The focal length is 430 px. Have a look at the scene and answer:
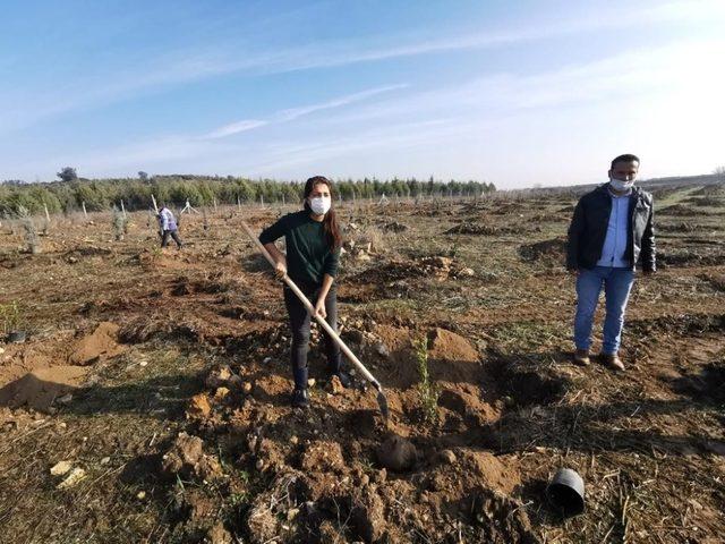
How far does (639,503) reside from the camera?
2414mm

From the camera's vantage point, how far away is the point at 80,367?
4.30 m

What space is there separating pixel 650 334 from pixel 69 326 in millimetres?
7070

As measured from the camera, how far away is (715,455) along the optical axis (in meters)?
2.76

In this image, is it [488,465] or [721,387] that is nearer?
[488,465]

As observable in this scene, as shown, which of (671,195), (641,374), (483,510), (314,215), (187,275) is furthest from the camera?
(671,195)

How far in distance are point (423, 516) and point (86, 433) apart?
263cm

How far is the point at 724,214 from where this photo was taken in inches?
637

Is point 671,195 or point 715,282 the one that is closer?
point 715,282

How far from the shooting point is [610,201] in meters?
3.45

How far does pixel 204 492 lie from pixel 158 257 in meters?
9.49

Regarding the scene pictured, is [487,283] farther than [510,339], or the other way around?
[487,283]

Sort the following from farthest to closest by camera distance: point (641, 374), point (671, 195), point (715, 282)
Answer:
point (671, 195), point (715, 282), point (641, 374)

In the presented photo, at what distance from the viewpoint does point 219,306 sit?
21.7ft

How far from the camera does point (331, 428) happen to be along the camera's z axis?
307 centimetres

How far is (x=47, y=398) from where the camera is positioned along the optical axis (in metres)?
3.72

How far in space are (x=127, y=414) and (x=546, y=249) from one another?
8828mm

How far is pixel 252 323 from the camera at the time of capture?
18.8ft

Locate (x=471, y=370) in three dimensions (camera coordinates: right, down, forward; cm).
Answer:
(98, 88, 381)

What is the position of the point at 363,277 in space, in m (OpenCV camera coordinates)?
(0.01, 0.10, 8.09)

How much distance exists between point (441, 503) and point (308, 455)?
871 mm

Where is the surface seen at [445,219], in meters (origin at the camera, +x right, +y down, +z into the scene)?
(3.92, -2.48, 20.11)

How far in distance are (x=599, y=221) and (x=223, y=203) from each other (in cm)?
4635
